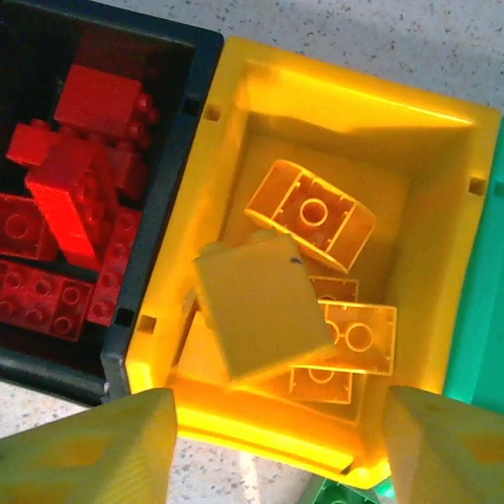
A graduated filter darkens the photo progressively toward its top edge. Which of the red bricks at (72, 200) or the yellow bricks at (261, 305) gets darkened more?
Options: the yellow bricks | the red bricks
the red bricks
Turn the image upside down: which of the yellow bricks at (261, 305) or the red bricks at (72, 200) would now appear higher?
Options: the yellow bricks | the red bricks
the yellow bricks
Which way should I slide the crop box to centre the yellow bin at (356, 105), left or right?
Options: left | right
right
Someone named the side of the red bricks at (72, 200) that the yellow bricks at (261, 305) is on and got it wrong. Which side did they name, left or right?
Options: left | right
left
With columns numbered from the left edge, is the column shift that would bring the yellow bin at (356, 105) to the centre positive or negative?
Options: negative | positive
negative
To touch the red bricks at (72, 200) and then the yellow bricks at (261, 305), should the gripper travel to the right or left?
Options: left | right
right
